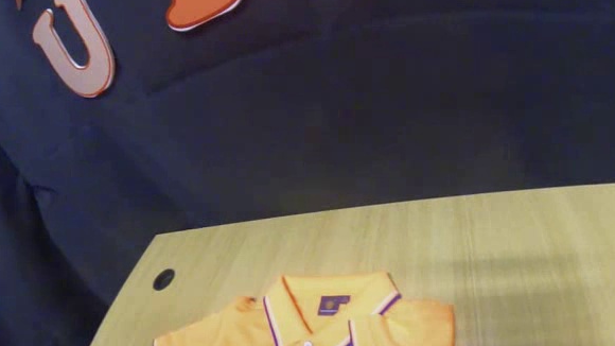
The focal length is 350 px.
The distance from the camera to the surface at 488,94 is 35 cm.
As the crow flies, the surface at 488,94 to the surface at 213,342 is 49 cm.
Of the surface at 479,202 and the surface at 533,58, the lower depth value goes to the surface at 533,58.
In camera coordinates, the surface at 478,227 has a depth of 41 cm.
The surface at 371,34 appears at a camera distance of 34 cm.
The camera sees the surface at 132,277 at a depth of 63 cm.
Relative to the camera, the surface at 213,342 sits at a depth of 39 cm.
